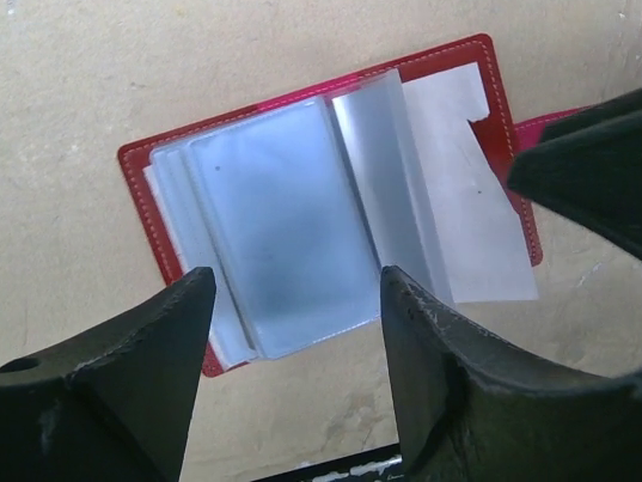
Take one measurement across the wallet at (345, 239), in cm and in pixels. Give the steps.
Actual size ~ 10.0 cm
Endpoints: (302, 90), (369, 320)
Apparent size = sqrt((369 - 302)**2 + (320 - 90)**2) = 240 px
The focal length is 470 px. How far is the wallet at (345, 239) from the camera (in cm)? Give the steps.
Depth = focal length * actual size / apparent size = 470 * 10.0 / 240 = 19.6 cm
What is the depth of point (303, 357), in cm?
21.0
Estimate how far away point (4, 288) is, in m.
0.189
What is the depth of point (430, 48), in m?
0.195
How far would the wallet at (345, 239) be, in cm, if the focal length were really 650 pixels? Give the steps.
Depth = focal length * actual size / apparent size = 650 * 10.0 / 240 = 27.1 cm
